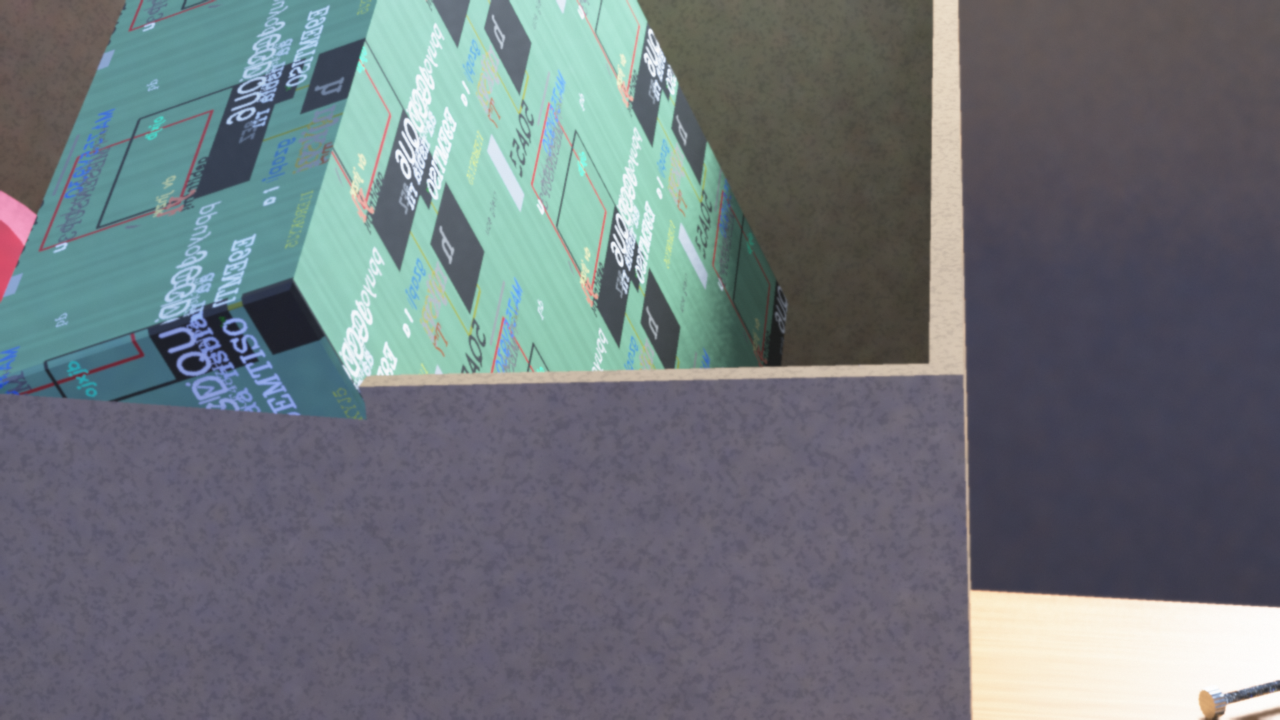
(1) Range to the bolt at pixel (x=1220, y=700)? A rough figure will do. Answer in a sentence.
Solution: Seen from the camera, the bolt at pixel (x=1220, y=700) lies at a depth of 80 cm.
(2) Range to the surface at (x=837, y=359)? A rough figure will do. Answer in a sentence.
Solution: Seen from the camera, the surface at (x=837, y=359) lies at a depth of 84 cm.
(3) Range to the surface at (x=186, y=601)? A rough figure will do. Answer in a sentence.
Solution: Seen from the camera, the surface at (x=186, y=601) lies at a depth of 55 cm.
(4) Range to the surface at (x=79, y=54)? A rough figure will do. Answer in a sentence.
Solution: Seen from the camera, the surface at (x=79, y=54) lies at a depth of 83 cm.
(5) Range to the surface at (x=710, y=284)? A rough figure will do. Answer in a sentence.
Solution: Seen from the camera, the surface at (x=710, y=284) lies at a depth of 72 cm.
